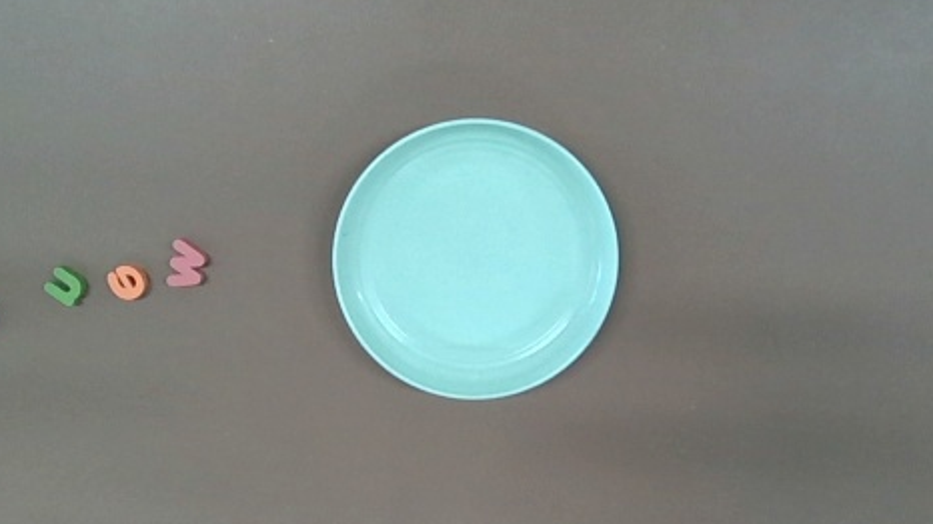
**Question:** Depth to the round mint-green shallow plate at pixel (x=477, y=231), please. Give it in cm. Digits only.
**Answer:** 55.4

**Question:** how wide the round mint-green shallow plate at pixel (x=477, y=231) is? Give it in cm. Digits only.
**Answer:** 19.8

